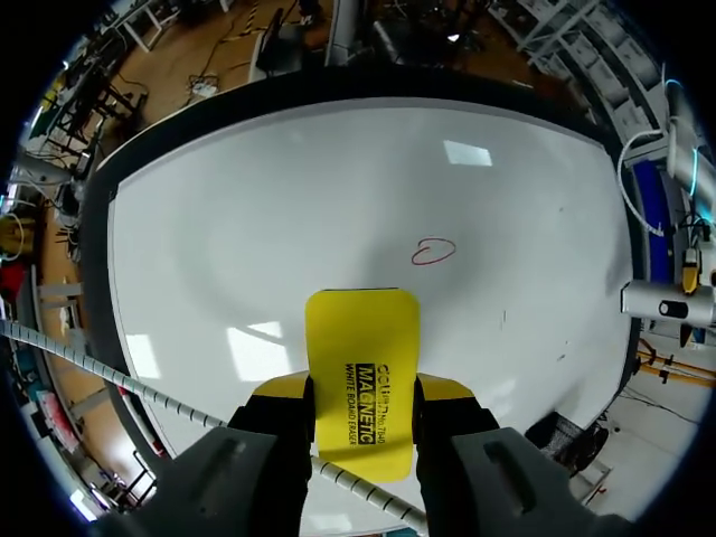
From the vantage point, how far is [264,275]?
18.6cm

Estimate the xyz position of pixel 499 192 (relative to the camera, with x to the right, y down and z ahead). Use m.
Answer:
(0.141, -0.084, 0.206)

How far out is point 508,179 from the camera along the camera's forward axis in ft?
0.681

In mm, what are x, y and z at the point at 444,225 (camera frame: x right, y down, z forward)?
(72, -44, 201)

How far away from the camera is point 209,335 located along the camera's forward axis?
18.1 cm

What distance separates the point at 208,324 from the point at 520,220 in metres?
0.331

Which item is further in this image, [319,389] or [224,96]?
[224,96]

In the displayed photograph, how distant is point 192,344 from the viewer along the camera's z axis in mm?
179

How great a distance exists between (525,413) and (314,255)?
0.322 m

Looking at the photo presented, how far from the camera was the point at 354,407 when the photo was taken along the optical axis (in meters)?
0.089

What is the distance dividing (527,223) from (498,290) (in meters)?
0.086

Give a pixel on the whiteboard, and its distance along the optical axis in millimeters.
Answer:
(225,223), 182 millimeters

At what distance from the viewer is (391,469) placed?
0.085m

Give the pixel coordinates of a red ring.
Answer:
[433,252]

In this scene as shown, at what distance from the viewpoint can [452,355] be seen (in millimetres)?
203

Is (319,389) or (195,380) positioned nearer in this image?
(319,389)

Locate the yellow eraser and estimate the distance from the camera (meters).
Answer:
[360, 337], 0.093 meters

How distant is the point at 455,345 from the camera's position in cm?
20.3

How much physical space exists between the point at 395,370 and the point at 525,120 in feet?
1.124

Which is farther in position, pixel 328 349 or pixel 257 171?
pixel 257 171
